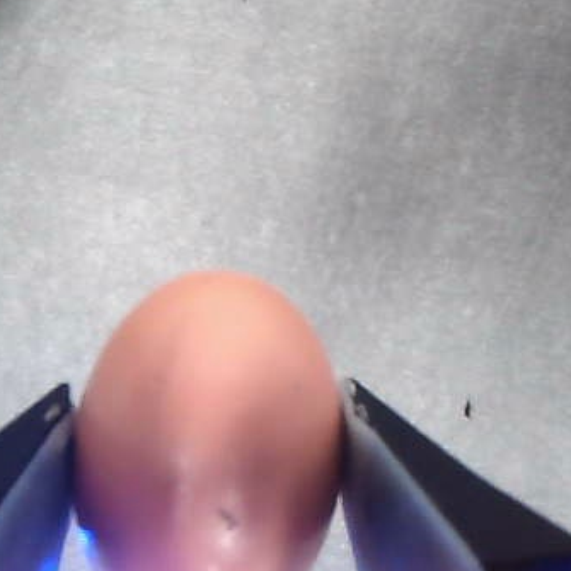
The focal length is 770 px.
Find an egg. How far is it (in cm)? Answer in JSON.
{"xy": [207, 423], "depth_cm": 10.4}
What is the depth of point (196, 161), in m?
0.277
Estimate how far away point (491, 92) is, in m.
0.270
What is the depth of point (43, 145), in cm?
28.1
